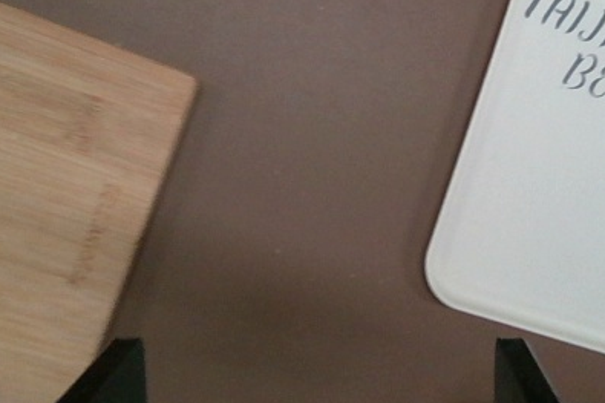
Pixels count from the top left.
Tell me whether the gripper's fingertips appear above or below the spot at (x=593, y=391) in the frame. The gripper's fingertips appear above the spot at (x=593, y=391) in the frame.
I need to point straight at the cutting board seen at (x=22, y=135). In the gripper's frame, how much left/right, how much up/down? To center the cutting board seen at (x=22, y=135) on the tool axis, the gripper moves 20.2 cm to the left and 3.8 cm up.
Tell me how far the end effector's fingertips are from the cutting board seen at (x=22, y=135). Around 29.4 cm to the cutting board seen at (x=22, y=135).
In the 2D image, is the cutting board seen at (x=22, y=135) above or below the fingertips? In the 2D image, the cutting board seen at (x=22, y=135) is above the fingertips.
